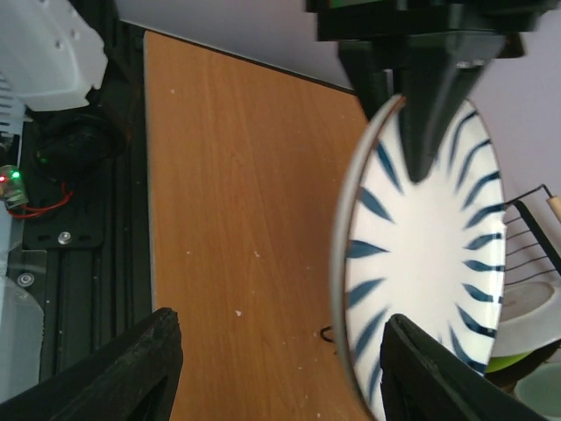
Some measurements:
the spot at (299, 131) camera range - 599 mm
estimated depth of the spot at (251, 92) - 574 mm
relative depth the spot at (291, 108) wrt the spot at (414, 149) - 440 mm
the spot at (58, 307) distance from lens - 326 mm
